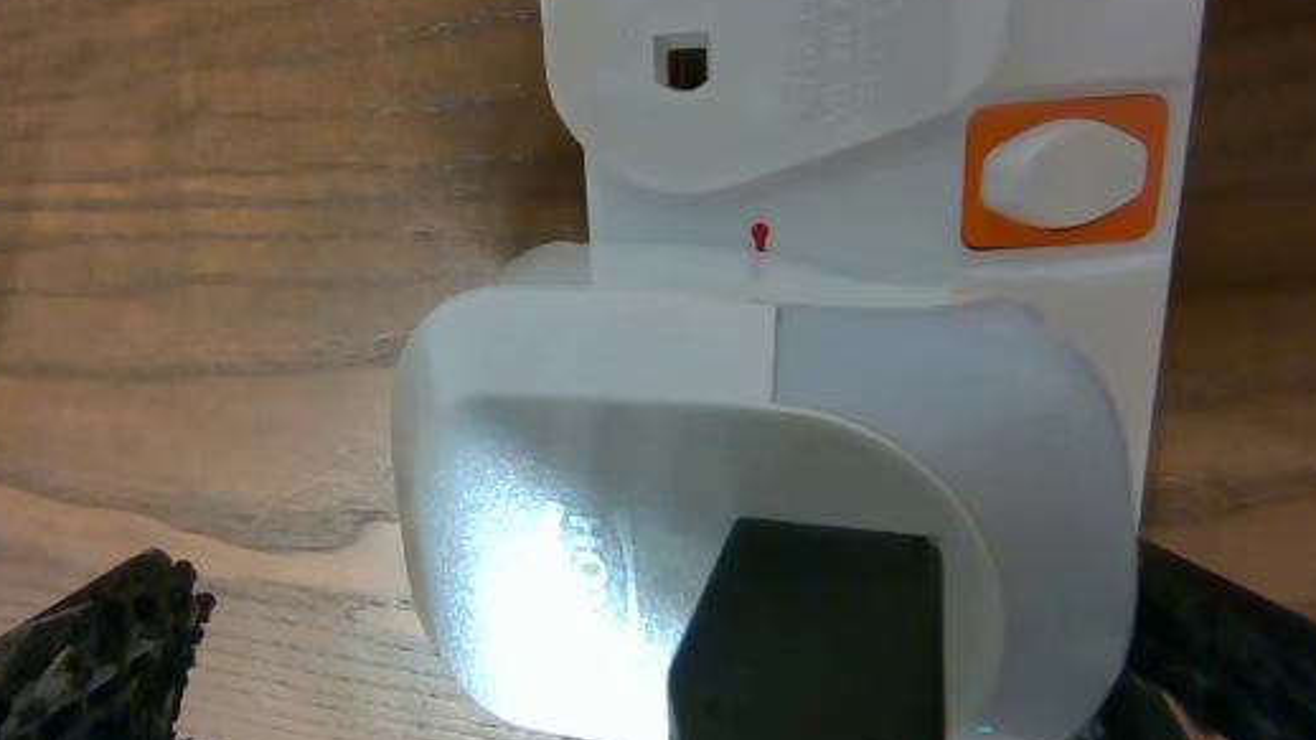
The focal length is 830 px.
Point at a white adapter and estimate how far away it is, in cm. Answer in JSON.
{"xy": [872, 21], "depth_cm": 8.2}
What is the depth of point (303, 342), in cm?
15.1
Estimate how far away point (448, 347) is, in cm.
7.9
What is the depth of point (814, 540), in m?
0.064
